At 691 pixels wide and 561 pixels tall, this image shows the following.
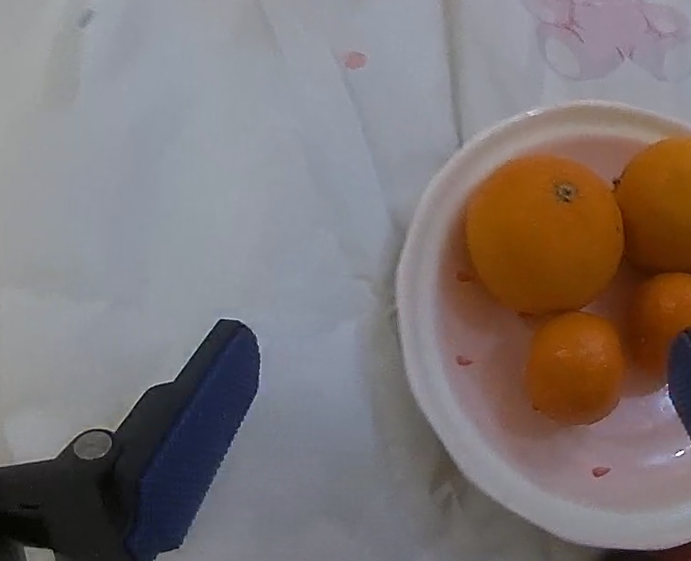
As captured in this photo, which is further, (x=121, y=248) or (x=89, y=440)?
(x=121, y=248)

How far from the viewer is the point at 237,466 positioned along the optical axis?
193 millimetres

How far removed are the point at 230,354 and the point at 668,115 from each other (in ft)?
0.825

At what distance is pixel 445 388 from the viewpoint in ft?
0.643

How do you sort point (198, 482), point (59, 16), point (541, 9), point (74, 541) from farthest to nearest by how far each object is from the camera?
point (541, 9) → point (59, 16) → point (198, 482) → point (74, 541)

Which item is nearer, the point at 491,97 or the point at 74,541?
the point at 74,541

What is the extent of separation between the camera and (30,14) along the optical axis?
9.52 inches

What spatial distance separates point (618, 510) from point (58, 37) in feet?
1.057

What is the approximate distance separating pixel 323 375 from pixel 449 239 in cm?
7.3

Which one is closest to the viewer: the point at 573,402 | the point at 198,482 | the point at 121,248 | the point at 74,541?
the point at 74,541

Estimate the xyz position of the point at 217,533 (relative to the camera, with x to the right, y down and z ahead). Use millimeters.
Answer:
(-49, 92, 185)

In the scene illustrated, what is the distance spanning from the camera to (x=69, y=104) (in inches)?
8.91

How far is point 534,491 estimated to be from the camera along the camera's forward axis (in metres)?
0.180

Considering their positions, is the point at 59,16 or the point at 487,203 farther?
the point at 59,16

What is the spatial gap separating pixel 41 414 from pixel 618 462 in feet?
0.740

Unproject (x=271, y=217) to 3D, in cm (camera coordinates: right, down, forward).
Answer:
(-3.0, -2.5, 22.5)

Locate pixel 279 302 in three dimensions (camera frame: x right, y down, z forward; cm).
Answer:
(-2.5, 0.9, 21.5)

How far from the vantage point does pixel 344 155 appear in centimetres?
23.6

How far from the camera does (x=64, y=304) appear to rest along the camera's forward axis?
206mm

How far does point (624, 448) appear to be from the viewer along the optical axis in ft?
0.659

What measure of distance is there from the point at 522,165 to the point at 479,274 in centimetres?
4.5

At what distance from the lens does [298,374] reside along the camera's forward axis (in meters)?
0.206

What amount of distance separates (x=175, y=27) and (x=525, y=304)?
207 millimetres
